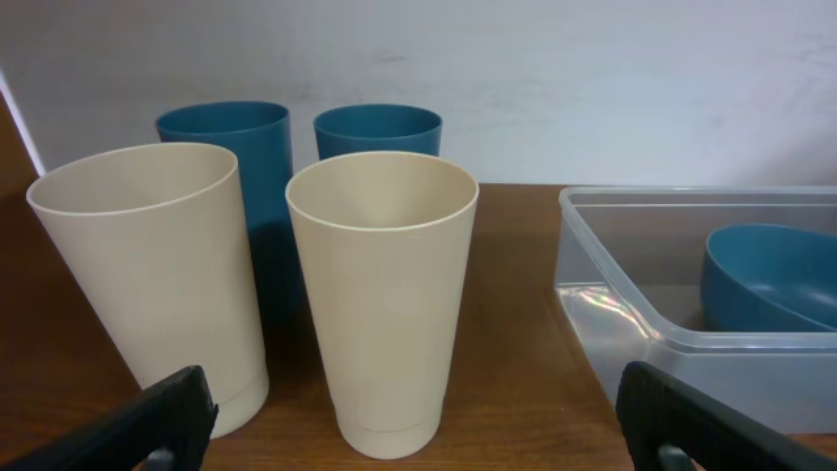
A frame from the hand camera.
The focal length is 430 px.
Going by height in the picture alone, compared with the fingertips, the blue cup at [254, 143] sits higher.
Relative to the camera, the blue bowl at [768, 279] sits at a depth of 38.7 cm.
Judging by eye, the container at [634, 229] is 38.5 cm from the camera.
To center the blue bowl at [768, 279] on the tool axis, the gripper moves 32.1 cm right and 13.4 cm down.
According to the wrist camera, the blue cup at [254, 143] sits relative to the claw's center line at 0.4 cm up.
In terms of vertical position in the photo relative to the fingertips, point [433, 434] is further down.
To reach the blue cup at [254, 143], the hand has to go left.
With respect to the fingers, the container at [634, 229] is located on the right.
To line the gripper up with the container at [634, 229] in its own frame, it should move 19.6 cm right and 9.2 cm down.
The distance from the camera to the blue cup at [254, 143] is 28.0 cm.
